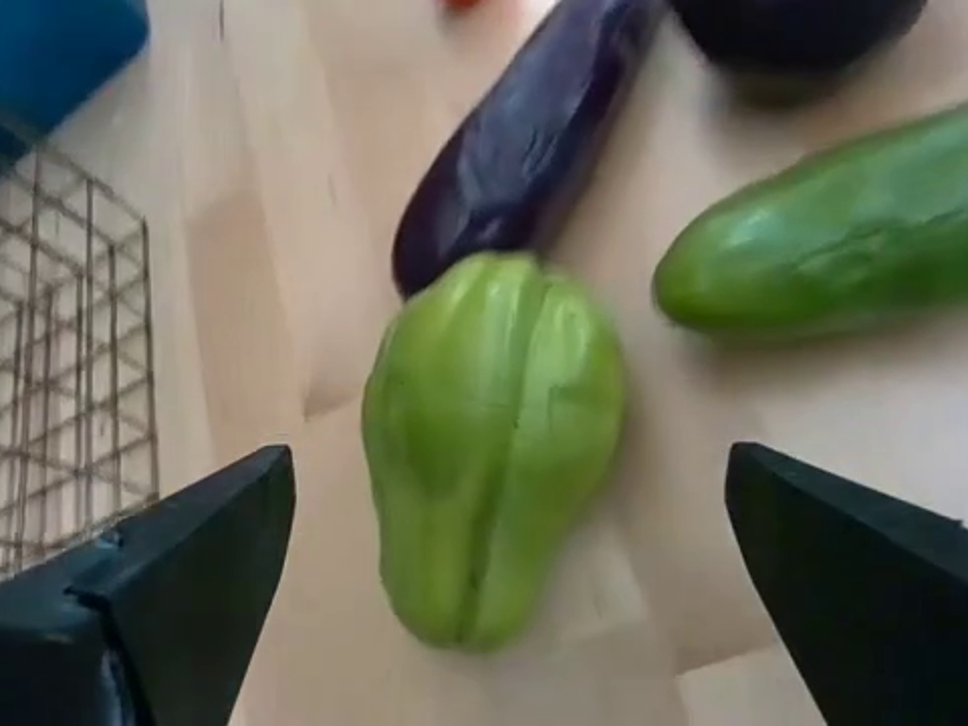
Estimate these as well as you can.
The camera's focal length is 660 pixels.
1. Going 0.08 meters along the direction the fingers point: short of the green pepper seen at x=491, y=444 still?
no
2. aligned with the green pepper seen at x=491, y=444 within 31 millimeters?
yes
